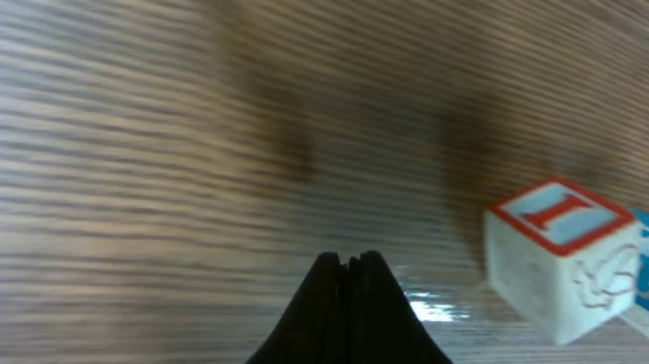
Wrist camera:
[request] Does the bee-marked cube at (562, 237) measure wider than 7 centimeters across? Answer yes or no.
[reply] No.
